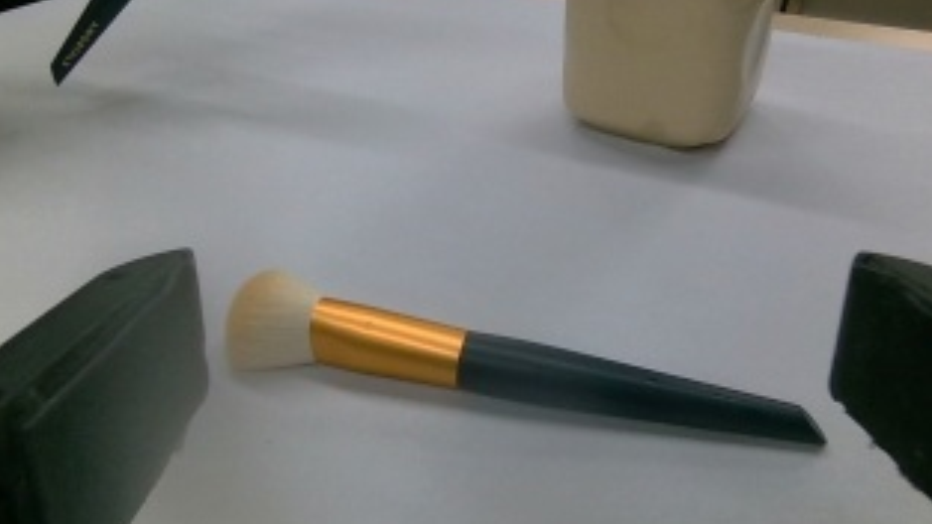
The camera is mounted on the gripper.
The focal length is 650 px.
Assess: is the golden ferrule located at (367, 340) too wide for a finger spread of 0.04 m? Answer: No.
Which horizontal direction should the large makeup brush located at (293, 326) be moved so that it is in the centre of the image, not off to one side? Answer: Right.
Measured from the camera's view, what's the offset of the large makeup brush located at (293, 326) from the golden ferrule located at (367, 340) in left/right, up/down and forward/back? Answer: Left 0.023 m, up 0.004 m, forward 0.003 m.
